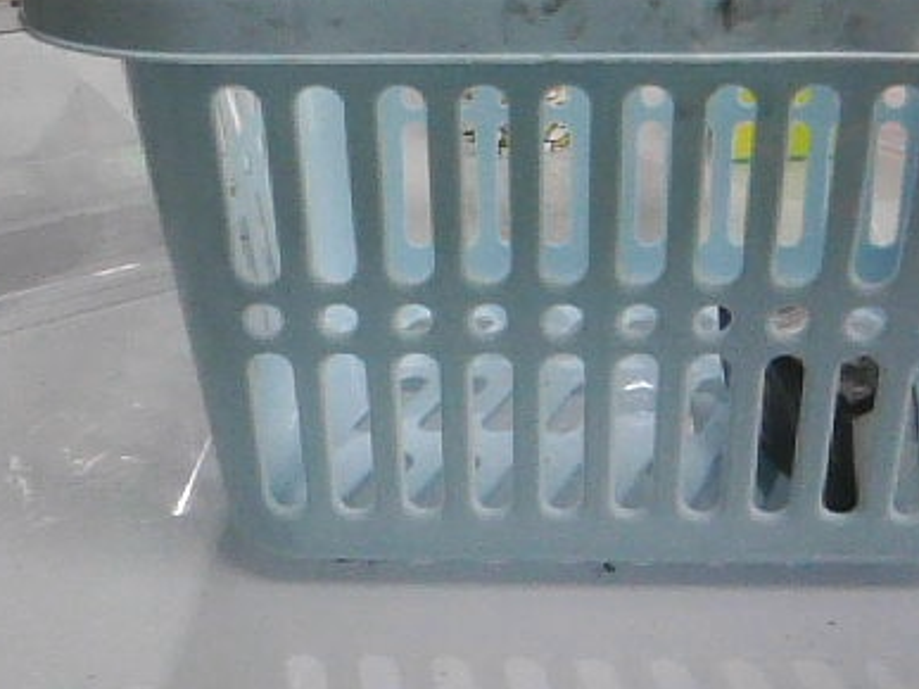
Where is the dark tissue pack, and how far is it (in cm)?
(839, 492), 32.6 cm
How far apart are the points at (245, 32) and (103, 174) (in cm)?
42.5
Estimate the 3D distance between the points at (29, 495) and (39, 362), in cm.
8.8
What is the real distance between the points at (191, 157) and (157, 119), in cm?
1.2
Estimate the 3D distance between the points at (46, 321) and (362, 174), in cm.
26.8
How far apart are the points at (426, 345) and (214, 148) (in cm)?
7.2
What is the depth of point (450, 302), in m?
0.295
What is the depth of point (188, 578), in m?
0.344
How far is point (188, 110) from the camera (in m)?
0.274
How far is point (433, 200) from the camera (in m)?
0.282
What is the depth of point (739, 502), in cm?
32.2
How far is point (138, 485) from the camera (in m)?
0.384
